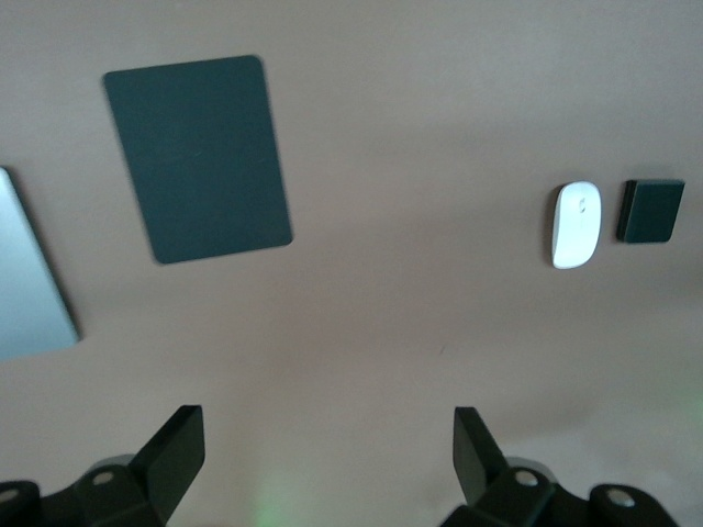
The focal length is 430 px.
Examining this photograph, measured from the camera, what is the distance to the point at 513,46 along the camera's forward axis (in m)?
0.48

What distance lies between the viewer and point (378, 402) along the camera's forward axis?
0.60 m

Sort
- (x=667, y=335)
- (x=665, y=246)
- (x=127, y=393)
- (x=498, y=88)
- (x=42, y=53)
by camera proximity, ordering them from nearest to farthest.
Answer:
(x=42, y=53) → (x=498, y=88) → (x=127, y=393) → (x=665, y=246) → (x=667, y=335)

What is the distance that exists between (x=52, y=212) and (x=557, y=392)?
0.71 meters

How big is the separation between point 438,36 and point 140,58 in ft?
1.03

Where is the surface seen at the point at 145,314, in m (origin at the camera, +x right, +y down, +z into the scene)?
(-0.253, 0.056, 0.512)

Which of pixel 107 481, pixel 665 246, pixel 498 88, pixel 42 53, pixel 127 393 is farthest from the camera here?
pixel 665 246

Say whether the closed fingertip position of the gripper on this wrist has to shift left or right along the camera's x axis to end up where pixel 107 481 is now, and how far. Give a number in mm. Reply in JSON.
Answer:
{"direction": "left", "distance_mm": 52}

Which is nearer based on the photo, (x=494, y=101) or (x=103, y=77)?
(x=103, y=77)

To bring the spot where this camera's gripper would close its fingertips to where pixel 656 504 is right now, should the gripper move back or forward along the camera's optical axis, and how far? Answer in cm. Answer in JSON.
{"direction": "back", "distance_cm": 6.9}

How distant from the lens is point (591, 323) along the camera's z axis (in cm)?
61.5

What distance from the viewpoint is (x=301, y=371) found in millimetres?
570

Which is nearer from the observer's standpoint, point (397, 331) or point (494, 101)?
point (494, 101)

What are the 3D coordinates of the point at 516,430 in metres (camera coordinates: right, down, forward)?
(0.252, 0.254, 0.660)

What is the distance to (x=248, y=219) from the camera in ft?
1.62

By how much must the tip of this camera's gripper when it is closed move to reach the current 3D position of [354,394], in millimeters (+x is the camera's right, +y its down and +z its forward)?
(9, 114, 430)

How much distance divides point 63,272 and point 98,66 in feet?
0.75

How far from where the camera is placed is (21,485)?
0.11m

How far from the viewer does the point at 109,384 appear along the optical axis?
535mm

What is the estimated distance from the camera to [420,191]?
1.687 ft

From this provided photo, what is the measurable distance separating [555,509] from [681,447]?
0.85 meters

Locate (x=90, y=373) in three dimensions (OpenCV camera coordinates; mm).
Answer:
(-329, 132, 526)

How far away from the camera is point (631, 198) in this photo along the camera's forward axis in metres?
0.54

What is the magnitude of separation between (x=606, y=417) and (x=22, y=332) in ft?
2.73

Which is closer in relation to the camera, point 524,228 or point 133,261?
point 133,261

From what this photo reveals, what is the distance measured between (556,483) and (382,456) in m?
0.57

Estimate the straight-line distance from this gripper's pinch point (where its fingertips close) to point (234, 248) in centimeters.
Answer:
37.2
